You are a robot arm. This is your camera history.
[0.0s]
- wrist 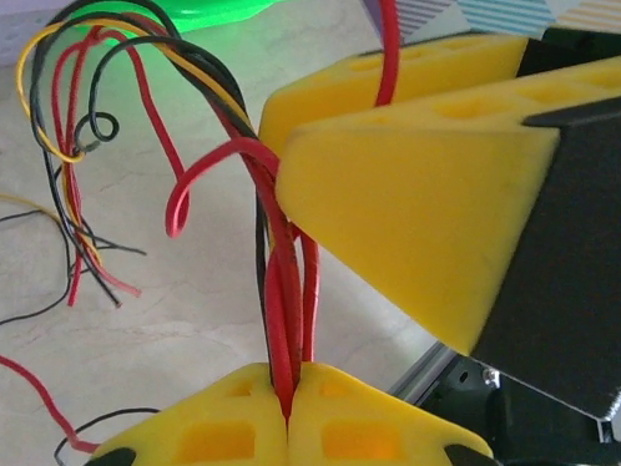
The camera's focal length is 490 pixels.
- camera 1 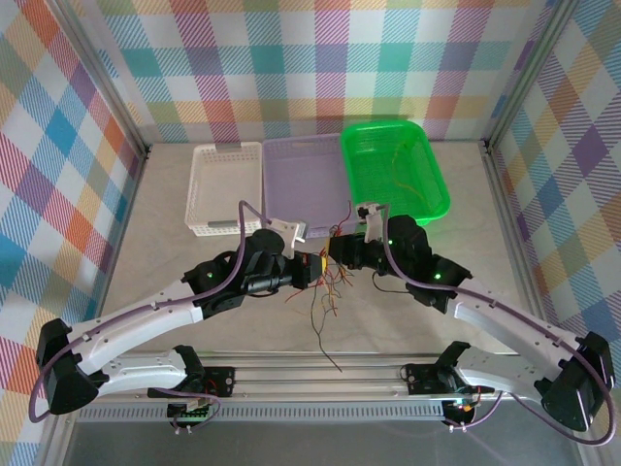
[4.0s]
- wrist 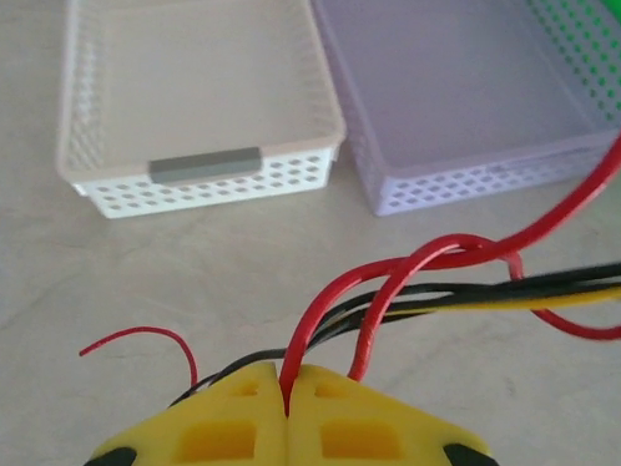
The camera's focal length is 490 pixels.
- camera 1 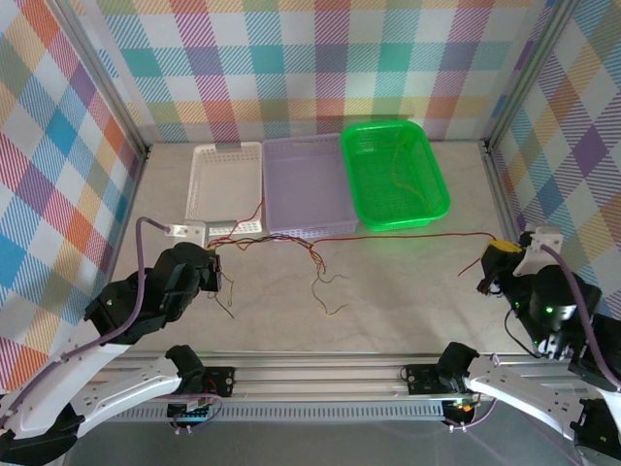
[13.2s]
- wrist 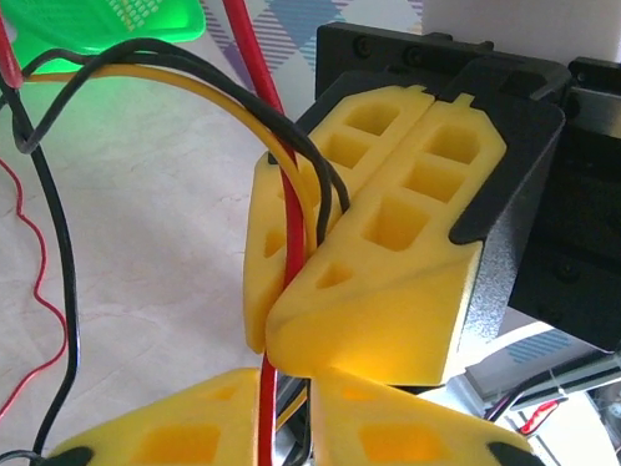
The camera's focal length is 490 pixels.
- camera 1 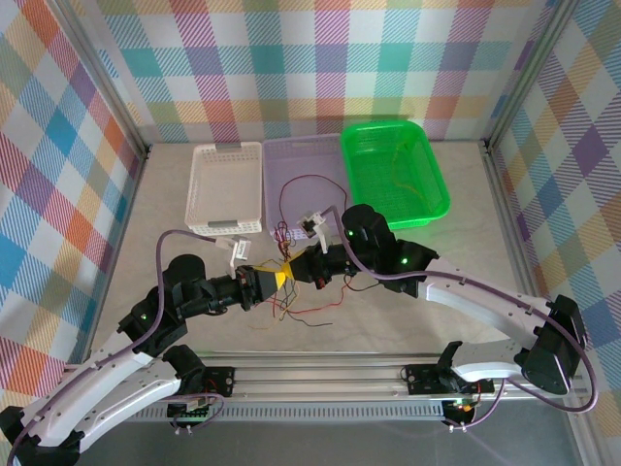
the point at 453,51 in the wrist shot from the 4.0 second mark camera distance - 50.8 cm
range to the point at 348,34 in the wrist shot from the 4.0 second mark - 51.3 cm
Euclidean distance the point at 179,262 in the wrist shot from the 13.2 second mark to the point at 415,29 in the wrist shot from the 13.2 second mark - 48.9 cm
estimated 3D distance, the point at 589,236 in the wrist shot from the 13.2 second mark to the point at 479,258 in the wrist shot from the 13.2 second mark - 5.7 cm
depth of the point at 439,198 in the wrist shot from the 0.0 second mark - 6.7 cm
